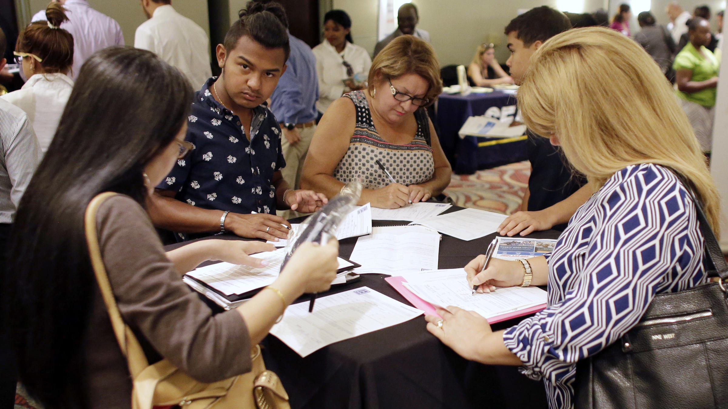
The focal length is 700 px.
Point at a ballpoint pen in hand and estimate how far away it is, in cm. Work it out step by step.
Location: (487, 260)
Opposite edges: (472, 295), (496, 237)
Size in pixels = √((496 - 472)² + (295 - 237)²) = 63 px
Actual size ≈ 11.2 cm
Distance from the camera = focal length × actual size / size in pixels = 700 × 11.2 / 63 = 124.4 cm
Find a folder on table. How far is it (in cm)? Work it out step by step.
Location: (247, 279)
Opposite edges: (185, 282), (359, 265)
Size in pixels = √((359 - 185)² + (282 - 265)²) = 175 px
Actual size ≈ 30.7 cm
Distance from the camera = focal length × actual size / size in pixels = 700 × 30.7 / 175 = 122.8 cm
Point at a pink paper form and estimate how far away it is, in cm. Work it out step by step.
Location: (432, 311)
Opposite edges: (384, 279), (543, 308)
Size in pixels = √((543 - 384)² + (308 - 279)²) = 162 px
Actual size ≈ 27.4 cm
Distance from the camera = focal length × actual size / size in pixels = 700 × 27.4 / 162 = 118.4 cm
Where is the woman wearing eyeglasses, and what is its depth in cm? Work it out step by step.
Location: (384, 131)
Opposite edges: (360, 203), (426, 43)
Size in pixels = √((426 - 360)² + (203 - 43)²) = 173 px
Actual size ≈ 48.8 cm
Distance from the camera = focal length × actual size / size in pixels = 700 × 48.8 / 173 = 197.5 cm
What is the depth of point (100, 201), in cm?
86.8
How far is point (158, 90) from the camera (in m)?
0.917
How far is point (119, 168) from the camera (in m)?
0.886
